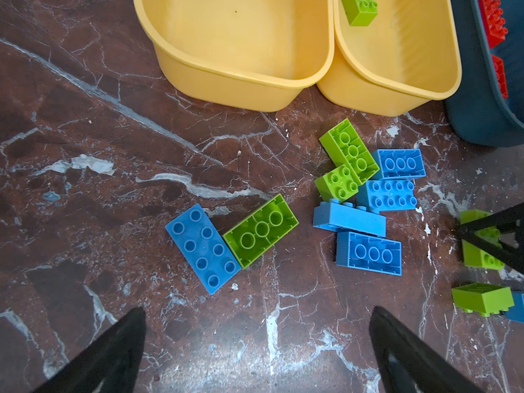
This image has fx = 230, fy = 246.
Would a gripper entering from the right border of the photo reach the lime green brick near (x=485, y=299) sooner than one entering from the left border? Return JSON. -> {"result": "yes"}
After a quarter turn counterclockwise, is the lime green brick near (x=485, y=299) above or below the blue brick near (x=201, y=244)? Return JSON. -> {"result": "above"}
